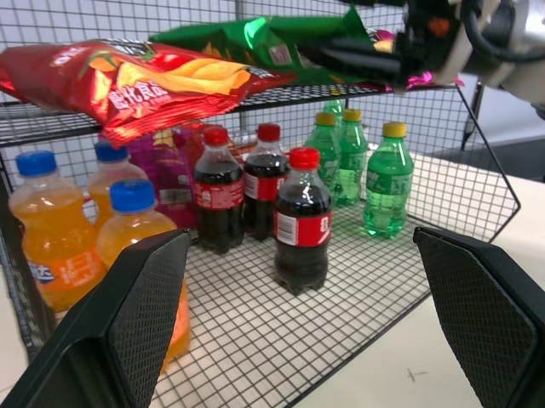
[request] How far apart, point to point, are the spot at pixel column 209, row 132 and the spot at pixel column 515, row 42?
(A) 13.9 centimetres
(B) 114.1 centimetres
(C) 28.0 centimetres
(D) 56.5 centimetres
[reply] C
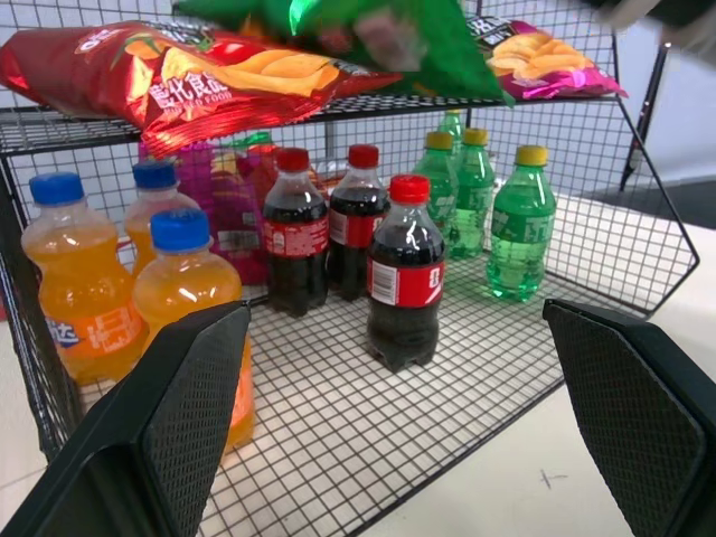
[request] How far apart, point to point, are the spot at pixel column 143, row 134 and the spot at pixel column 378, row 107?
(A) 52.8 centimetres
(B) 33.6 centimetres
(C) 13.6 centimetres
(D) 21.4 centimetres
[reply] C
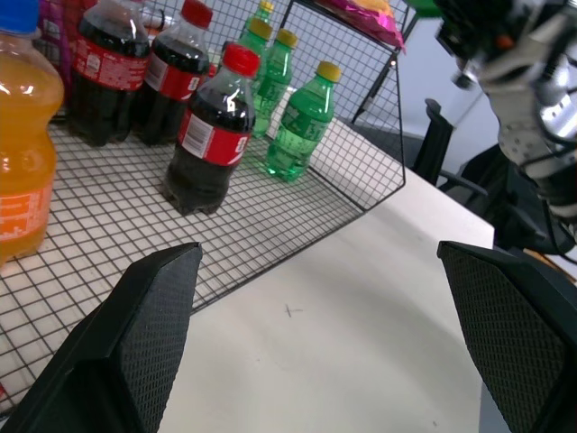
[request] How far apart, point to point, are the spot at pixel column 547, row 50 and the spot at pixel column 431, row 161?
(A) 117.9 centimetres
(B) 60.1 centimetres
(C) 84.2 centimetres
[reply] C
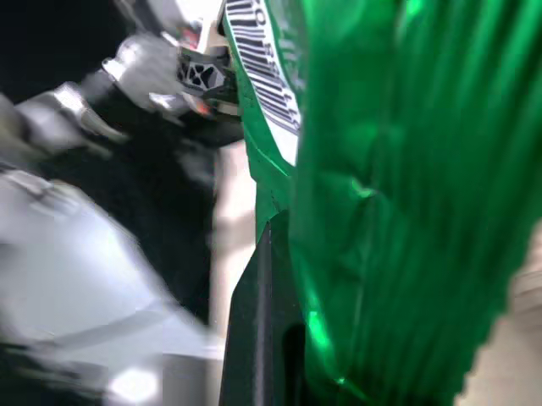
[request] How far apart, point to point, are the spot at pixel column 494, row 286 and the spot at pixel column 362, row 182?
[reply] 2.7 centimetres
